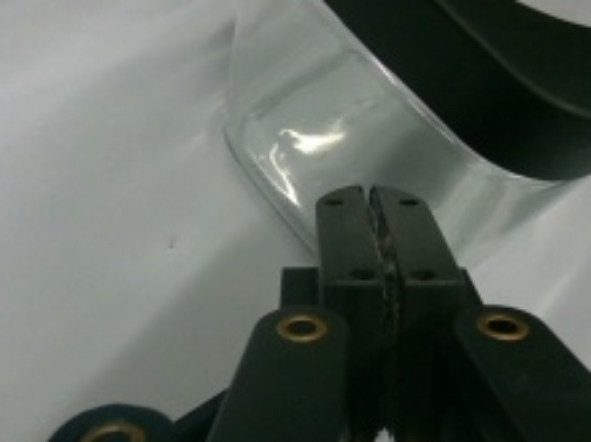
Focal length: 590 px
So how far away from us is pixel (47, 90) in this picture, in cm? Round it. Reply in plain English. I'd say 15 cm.
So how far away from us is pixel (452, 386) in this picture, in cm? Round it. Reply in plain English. I'd say 8 cm.
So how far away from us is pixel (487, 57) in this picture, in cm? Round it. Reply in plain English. I'd say 8 cm.
